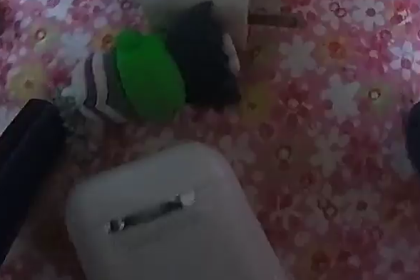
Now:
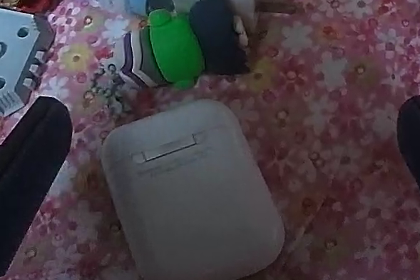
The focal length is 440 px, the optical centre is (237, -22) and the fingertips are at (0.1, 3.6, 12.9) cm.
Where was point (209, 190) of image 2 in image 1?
[204, 262]
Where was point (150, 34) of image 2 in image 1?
[116, 60]
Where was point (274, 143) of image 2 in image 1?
[276, 188]
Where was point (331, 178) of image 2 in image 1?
[346, 229]
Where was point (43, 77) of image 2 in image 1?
out of view
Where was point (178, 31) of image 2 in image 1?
[152, 56]
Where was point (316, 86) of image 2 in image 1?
[323, 116]
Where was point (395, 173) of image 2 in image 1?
[418, 215]
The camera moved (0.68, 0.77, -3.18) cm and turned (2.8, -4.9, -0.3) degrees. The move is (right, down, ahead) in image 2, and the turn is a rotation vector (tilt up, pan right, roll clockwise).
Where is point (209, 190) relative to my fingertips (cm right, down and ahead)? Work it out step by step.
Same point in image 1: (204, 262)
Lens distortion: too large to triangulate
Depth ≈ 10.9 cm
Right of the camera ≈ -0.7 cm
Down from the camera ≈ 5.7 cm
Offset = (right, down, depth) − fingertips = (-0.7, 5.7, 10.9) − (0.1, 3.6, 12.9) = (-0.8, 2.1, -2.0) cm
If I closed now, would that point be between the fingertips? maybe
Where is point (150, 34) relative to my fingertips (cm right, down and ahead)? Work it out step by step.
Same point in image 1: (116, 60)
Lens distortion: small
With the camera's turn undone = (116, 60) rotated by (-2.8, 4.9, 0.3) degrees = (154, 80)
Parallax in y = 80 − 34 = 46 px
Pixels from centre = 80 − (-22) = 102 px
Depth = (focal length × move down − pixels from centre × move ahead) ÷ parallax = (440 × 0.77 − 102 × (-3.18)) ÷ 46 = (338.8 − (-324.36)) ÷ 46 = 663.16 ÷ 46 = 14.4 cm
Right of the camera = (x − centre x) × depth ÷ focal length = (150 − 237) × 14.4 ÷ 440 = -2.8 cm
Down from the camera = (y − centre y) × depth ÷ focal length = (34 − (-22)) × 14.4 ÷ 440 = 1.8 cm
Offset = (right, down, depth) − fingertips = (-2.8, 1.8, 14.4) − (0.1, 3.6, 12.9) = (-2.9, -1.8, 1.5) cm
If I closed now, would that point be between the fingertips? no
